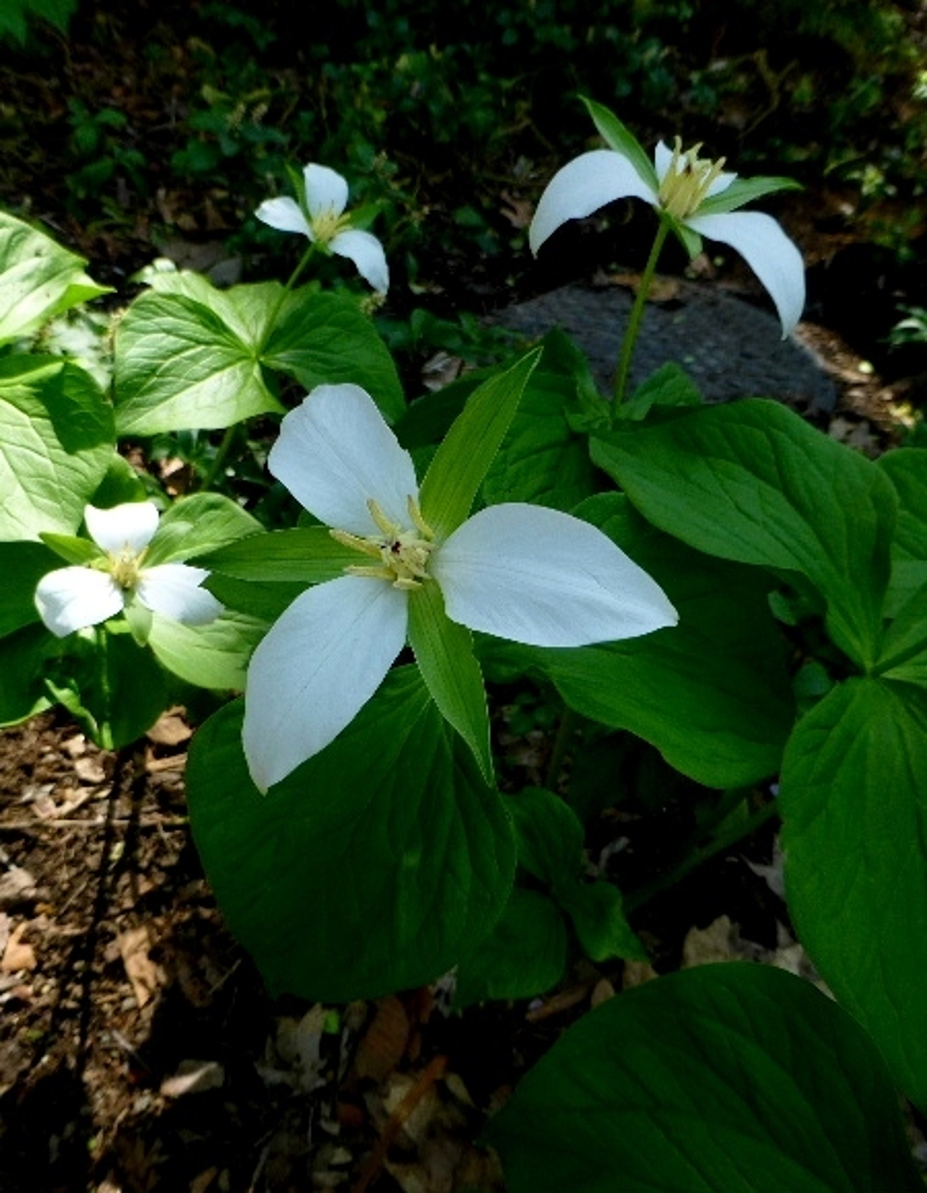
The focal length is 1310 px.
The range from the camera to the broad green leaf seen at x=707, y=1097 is 326 mm.
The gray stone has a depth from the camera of 700 mm.
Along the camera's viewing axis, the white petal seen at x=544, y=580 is 264 mm out.
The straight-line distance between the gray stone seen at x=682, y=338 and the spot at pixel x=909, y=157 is 286 mm.
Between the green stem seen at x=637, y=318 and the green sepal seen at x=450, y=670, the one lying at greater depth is the green stem.
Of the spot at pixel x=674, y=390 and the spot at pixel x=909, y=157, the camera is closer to the spot at pixel x=674, y=390.
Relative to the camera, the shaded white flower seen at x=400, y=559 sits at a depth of 286 mm.
